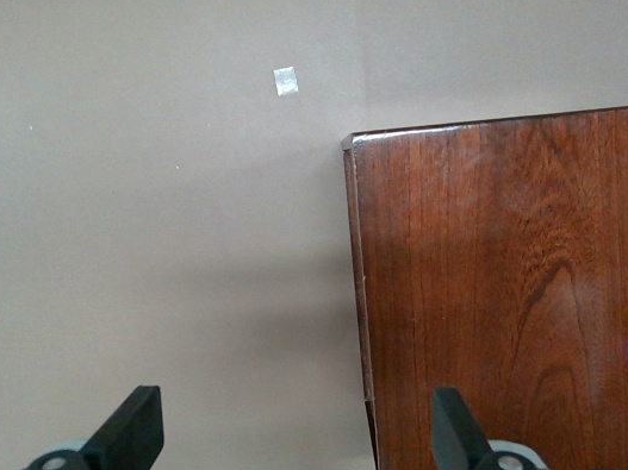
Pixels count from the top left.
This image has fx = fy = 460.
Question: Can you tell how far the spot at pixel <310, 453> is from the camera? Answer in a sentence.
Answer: The camera sees the spot at pixel <310, 453> at a depth of 62.3 centimeters.

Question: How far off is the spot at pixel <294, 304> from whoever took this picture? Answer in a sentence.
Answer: The spot at pixel <294, 304> appears at a camera distance of 58.9 centimeters.

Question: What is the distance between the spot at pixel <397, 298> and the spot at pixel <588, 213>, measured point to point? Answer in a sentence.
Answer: In the real scene, the spot at pixel <397, 298> and the spot at pixel <588, 213> are separated by 16.1 centimeters, point to point.

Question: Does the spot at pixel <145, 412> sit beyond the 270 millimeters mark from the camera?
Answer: no

